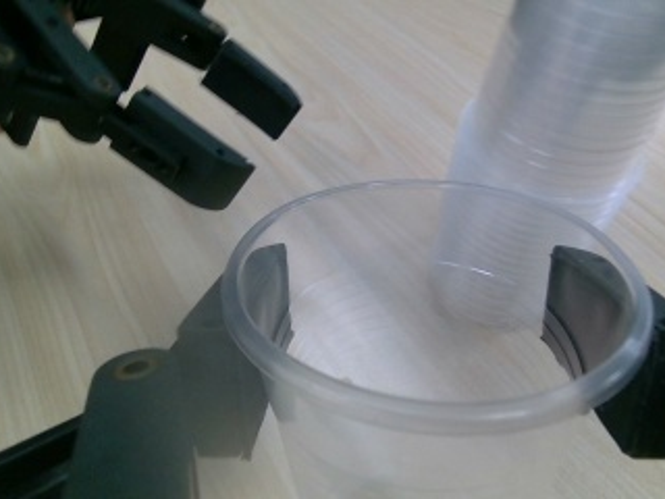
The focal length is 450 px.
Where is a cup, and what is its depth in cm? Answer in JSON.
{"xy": [433, 427], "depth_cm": 6.1}
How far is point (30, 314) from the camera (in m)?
0.215
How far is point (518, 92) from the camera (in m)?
0.146
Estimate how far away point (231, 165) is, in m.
0.143
